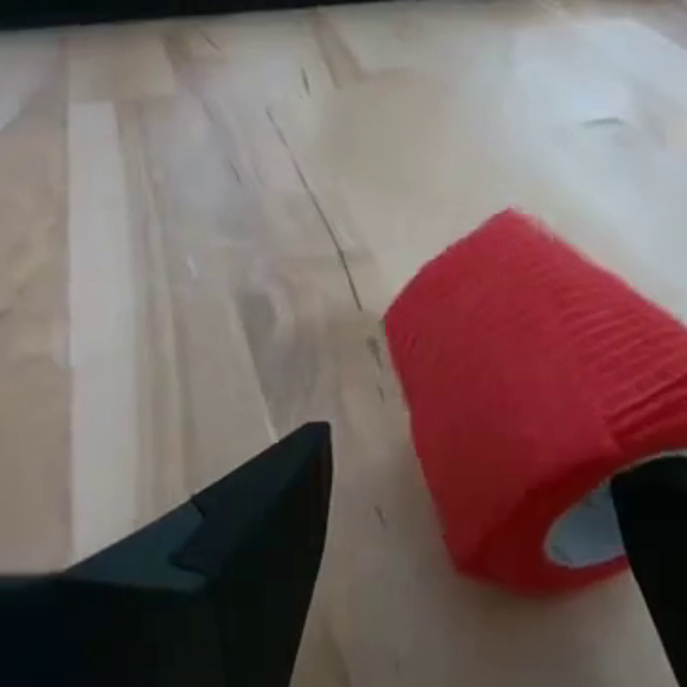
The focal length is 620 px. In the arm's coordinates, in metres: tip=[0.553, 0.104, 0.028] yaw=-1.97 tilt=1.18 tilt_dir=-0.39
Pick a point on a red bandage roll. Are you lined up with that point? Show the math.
Red bandage roll: pixel (558, 430)
Where the gripper would land if lowered straight down: (478, 452)
Error right in the image ≈ 0.010 m
Error up in the image ≈ -0.011 m (measured parallel to the ground, though from here the point appears above the landing spot)
Image right, in the arm's axes = (cos(yaw), sin(yaw)) = (cos(-1.97), sin(-1.97)) = (-0.389, -0.921)
Image up, in the arm's axes = (-sin(yaw), cos(yaw)) = (0.921, -0.389)
Move = error right · image right + error up · image up = 0.010 · (-0.389, -0.921) + (-0.011) · (0.921, -0.389) = (-0.014, -0.005) m
Target = tip + move = (0.553, 0.104) + (-0.014, -0.005) = (0.539, 0.099) m
Distance to move = √((-0.014)² + (-0.005)²) = 0.015 m
Lined up (within 0.02 m)? 0.015 < 0.02, so yes
